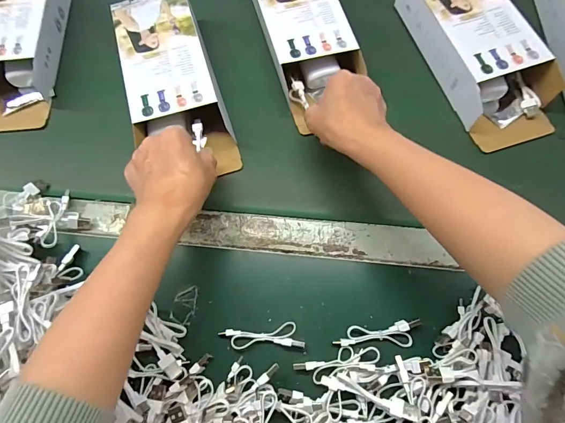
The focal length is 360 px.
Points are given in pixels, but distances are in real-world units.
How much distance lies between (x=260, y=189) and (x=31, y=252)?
236mm

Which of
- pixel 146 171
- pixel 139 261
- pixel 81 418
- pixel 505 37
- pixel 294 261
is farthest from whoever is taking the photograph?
pixel 505 37

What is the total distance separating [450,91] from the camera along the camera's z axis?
1.434 ft

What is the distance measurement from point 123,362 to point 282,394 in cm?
14.4

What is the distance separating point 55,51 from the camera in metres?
0.475

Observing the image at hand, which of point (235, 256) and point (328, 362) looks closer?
point (328, 362)

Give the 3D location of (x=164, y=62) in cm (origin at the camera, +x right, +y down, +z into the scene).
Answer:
(-13.9, -17.5, 42.0)

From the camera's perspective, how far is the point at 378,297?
14.18 inches

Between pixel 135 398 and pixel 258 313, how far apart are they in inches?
5.05

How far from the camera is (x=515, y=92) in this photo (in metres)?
0.442

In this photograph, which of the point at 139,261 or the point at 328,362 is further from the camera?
the point at 328,362

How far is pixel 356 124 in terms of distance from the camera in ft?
1.039

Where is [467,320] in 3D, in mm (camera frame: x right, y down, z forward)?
(175, 104, 337)

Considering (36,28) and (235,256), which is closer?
(235,256)

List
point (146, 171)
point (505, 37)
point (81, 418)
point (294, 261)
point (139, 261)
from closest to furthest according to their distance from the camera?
point (81, 418) → point (139, 261) → point (146, 171) → point (294, 261) → point (505, 37)

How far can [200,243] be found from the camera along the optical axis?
1.274 ft

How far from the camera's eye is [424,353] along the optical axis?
335 millimetres

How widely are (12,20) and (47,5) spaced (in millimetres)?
46

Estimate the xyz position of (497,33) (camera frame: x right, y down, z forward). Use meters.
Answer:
(0.252, -0.209, 0.417)

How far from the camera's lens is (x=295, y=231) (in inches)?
15.43

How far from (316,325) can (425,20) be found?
394mm

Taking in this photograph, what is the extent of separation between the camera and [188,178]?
0.305m

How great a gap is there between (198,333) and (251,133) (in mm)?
240
